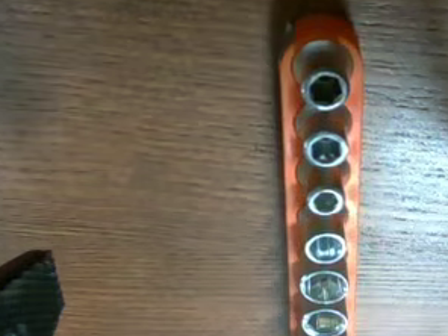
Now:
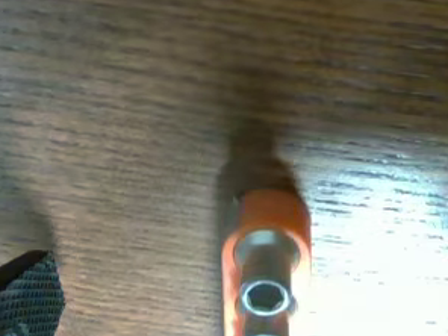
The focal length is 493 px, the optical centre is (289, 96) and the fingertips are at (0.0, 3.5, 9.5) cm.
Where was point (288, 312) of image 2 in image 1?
[345, 106]
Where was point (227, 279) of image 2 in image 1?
[286, 98]
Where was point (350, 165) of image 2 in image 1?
out of view
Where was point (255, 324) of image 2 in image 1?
[316, 121]
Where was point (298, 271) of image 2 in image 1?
[353, 79]
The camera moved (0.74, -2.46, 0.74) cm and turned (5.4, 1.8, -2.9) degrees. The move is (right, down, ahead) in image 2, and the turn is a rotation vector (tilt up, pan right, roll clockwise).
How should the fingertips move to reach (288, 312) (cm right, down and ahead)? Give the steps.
Match in image 1: (345, 106)
Lens distortion: small
Without the rotation = (345, 106) rotated by (-5.4, -1.8, 2.9) degrees = (328, 155)
Parallax in y = 155 - 312 = -157 px
Pixels from centre = 155 - 96 = 59 px
Depth = (focal length * move down - pixels from centre * move ahead) / parallax = (493 * (-2.46) - 59 * 0.74) / (-157) = (-1212.78 - 43.66) / (-157) = -1256.44 / (-157) = 8.0 cm
Right of the camera = (x - centre x) * depth / focal length = (288 - 289) * 8.0 / 493 = 0.0 cm
Down from the camera = (y - centre y) * depth / focal length = (312 - 96) * 8.0 / 493 = 3.5 cm
From the fingertips = (right, down, depth) - fingertips = (0.0, 3.5, 8.0) - (0.0, 3.5, 9.5) = (0.0, 0.0, -1.5) cm
Would the fingertips close on that exact spot? yes
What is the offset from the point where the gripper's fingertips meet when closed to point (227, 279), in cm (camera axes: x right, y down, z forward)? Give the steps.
Match in image 1: (286, 98)
Lens distortion: small
Without the rotation = (286, 98) rotated by (-5.4, -1.8, 2.9) degrees = (269, 144)
Parallax in y = 144 - 279 = -135 px
Pixels from centre = 144 - 96 = 48 px
Depth = (focal length * move down - pixels from centre * move ahead) / parallax = (493 * (-2.46) - 48 * 0.74) / (-135) = (-1212.78 - 35.52) / (-135) = -1248.3 / (-135) = 9.2 cm
Right of the camera = (x - centre x) * depth / focal length = (227 - 289) * 9.2 / 493 = -1.2 cm
Down from the camera = (y - centre y) * depth / focal length = (279 - 96) * 9.2 / 493 = 3.4 cm
From the fingertips = (right, down, depth) - fingertips = (-1.2, 3.4, 9.2) - (0.0, 3.5, 9.5) = (-1.2, -0.1, -0.3) cm
Would the fingertips close on that exact spot? yes
